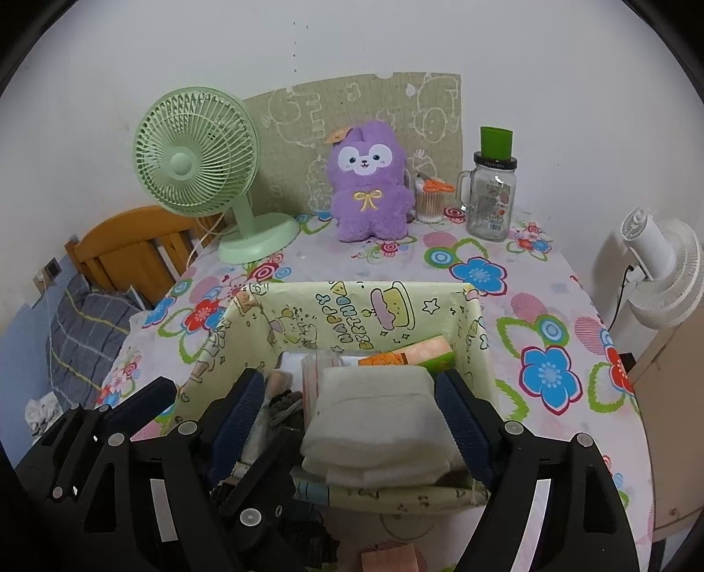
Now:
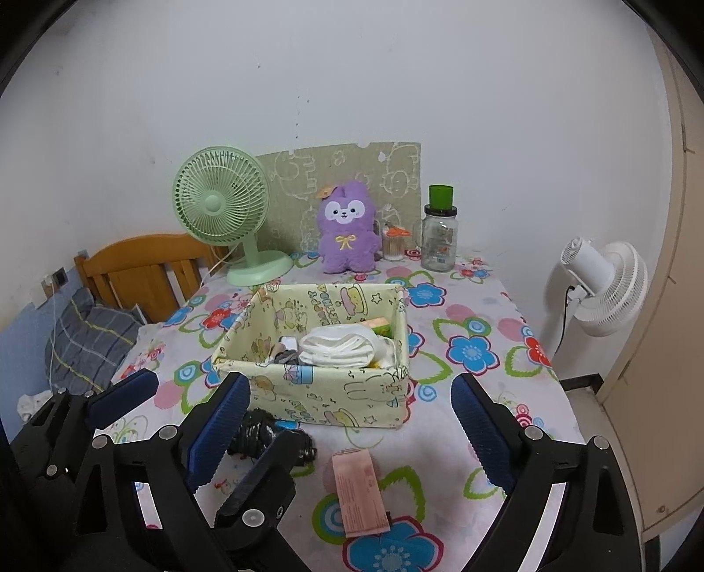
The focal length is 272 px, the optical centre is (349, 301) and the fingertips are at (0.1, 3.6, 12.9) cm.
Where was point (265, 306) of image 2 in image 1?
[249, 318]
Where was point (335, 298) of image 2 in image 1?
[362, 305]
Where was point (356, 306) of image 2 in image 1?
[397, 316]
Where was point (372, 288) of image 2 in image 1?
[423, 289]
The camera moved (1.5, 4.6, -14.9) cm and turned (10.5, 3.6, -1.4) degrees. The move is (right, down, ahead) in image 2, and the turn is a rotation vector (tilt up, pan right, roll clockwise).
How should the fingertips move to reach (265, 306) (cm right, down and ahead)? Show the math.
Match in image 1: (249, 318)
Lens distortion: small
Corrected for the turn = (249, 318) rotated by (-10.5, -3.6, 1.4) degrees = (225, 368)
Disparity in y = 368 - 306 = 62 px
Pixels from centre = 368 - 301 = 67 px
Depth = (focal length * move down - pixels from centre * move ahead) / disparity = (272 * 4.6 - 67 * (-14.9)) / 62 = (1251.2 - (-998.3)) / 62 = 2249.5 / 62 = 36.3 cm
Right of the camera ~ -11.7 cm
Down from the camera ~ 0.7 cm
From the fingertips = (right, down, depth) - fingertips = (-11.7, 0.7, 36.3) - (0.1, 3.6, 12.9) = (-11.8, -2.9, 23.4) cm
Is that point where the fingertips would close? no
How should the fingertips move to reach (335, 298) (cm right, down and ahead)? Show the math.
Match in image 1: (362, 305)
Lens distortion: small
Corrected for the turn = (362, 305) rotated by (-10.5, -3.6, 1.4) degrees = (344, 356)
Disparity in y = 356 - 298 = 58 px
Pixels from centre = 356 - 301 = 55 px
Depth = (focal length * move down - pixels from centre * move ahead) / disparity = (272 * 4.6 - 55 * (-14.9)) / 58 = (1251.2 - (-819.5)) / 58 = 2070.7 / 58 = 35.7 cm
Right of the camera = (x - centre x) * depth / focal length = (335 - 349) * 35.7 / 272 = -1.8 cm
Down from the camera = (y - centre y) * depth / focal length = (298 - 301) * 35.7 / 272 = -0.4 cm
From the fingertips = (right, down, depth) - fingertips = (-1.8, -0.4, 35.7) - (0.1, 3.6, 12.9) = (-1.9, -4.0, 22.8) cm
Is that point where the fingertips would close? no
